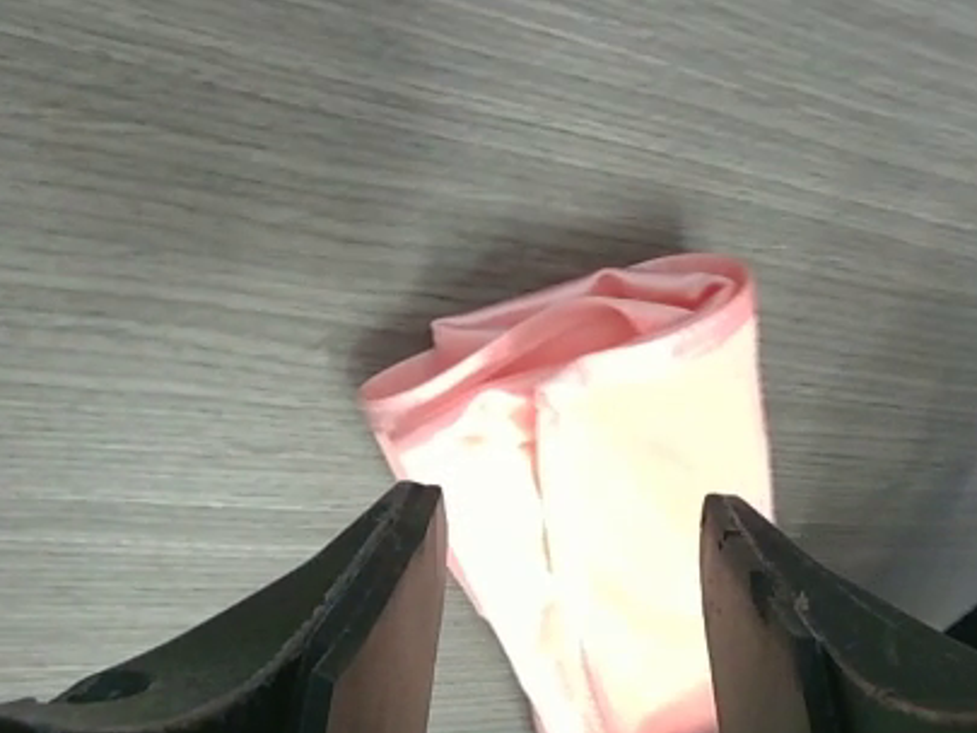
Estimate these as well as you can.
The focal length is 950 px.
how far away is the cloth located at (x=575, y=413) from the camera in this shot
Report lengths in centimeters. Maybe 19.8 cm.
